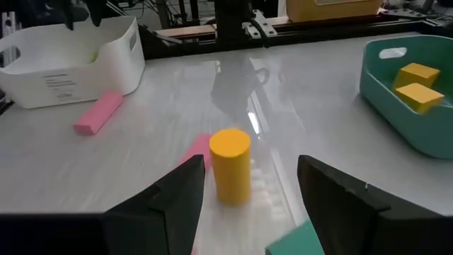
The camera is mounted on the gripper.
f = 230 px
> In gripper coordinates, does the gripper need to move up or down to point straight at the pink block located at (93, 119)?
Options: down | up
down
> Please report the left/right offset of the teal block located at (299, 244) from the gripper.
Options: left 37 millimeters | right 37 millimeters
right 37 millimeters
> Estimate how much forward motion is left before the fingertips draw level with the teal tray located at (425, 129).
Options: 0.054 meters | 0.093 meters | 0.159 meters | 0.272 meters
0.093 meters
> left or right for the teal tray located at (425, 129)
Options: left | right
right
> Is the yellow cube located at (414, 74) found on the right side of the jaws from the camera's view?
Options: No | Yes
Yes
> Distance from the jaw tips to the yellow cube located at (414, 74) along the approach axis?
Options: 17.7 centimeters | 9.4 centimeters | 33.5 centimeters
17.7 centimeters
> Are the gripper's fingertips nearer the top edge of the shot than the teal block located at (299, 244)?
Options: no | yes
yes
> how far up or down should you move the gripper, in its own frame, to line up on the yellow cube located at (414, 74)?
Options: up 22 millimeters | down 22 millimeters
up 22 millimeters
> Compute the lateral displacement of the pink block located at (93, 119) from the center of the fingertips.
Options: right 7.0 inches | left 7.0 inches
left 7.0 inches
